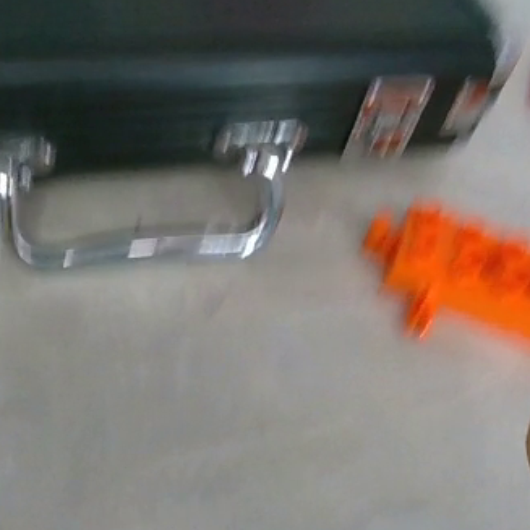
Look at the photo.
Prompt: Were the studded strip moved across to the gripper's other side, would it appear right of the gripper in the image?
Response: No

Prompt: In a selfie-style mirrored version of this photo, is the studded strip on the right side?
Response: No

